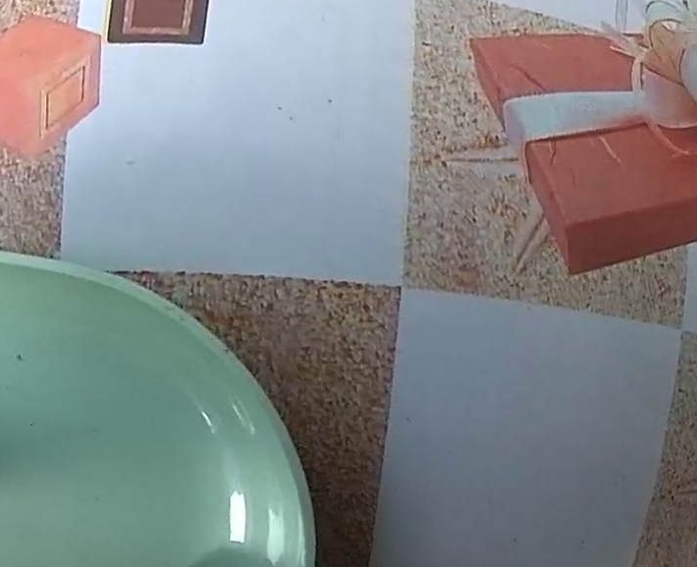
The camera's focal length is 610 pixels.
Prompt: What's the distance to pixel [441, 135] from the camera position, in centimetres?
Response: Somewhere near 11.5 cm.

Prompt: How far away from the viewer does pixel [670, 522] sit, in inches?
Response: Looks like 4.8 in.

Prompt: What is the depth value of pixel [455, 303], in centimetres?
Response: Looks like 11.6 cm.

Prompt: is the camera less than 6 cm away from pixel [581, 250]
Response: No.

